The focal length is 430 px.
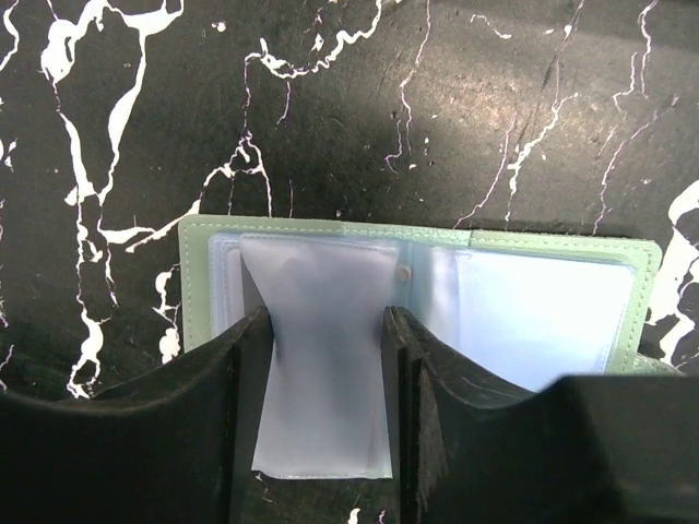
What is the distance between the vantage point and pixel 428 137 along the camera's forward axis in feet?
0.452

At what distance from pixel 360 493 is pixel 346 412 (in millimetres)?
40

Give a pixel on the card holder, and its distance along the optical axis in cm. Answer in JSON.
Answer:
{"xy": [546, 317], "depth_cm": 14.9}

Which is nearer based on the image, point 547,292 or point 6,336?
point 547,292

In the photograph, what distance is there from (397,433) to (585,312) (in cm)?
8.9

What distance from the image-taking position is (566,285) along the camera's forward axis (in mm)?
146

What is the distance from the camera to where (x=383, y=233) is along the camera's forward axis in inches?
5.80

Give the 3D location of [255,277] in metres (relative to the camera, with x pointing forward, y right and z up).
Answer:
(0.157, -0.035, -0.004)

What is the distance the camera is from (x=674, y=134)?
0.129 meters

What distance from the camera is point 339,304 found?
0.158m

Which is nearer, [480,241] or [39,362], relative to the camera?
[480,241]

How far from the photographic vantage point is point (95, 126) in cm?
15.0

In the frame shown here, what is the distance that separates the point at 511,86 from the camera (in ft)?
0.429

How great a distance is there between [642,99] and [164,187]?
0.518ft

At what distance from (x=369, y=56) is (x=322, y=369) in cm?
11.3

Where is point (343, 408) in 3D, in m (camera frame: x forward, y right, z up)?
(0.172, -0.003, -0.057)

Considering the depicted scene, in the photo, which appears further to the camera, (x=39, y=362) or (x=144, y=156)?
(x=39, y=362)

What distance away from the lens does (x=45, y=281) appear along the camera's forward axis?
0.556ft
